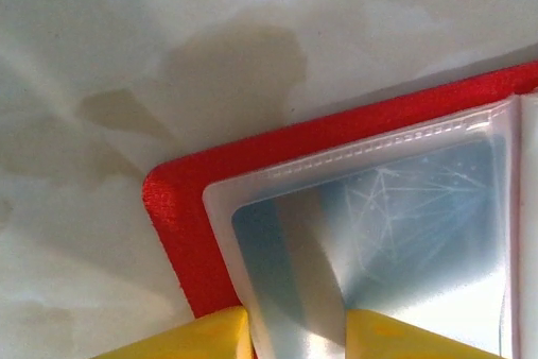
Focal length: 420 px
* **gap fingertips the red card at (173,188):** 0.043 metres
